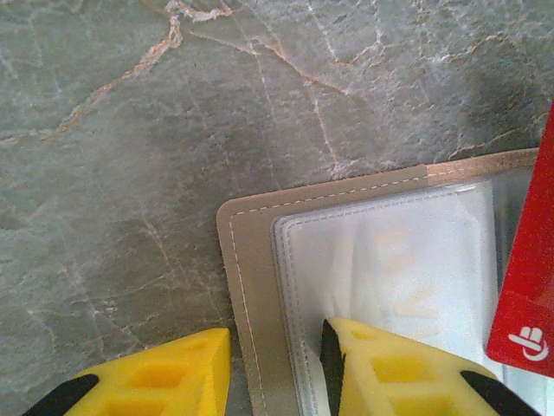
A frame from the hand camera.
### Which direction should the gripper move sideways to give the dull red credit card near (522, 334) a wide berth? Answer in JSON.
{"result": "left"}

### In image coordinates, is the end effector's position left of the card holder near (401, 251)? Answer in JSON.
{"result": true}

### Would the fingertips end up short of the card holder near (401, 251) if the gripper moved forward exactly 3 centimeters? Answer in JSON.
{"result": false}

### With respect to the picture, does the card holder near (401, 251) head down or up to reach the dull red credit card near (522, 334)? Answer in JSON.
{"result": "down"}

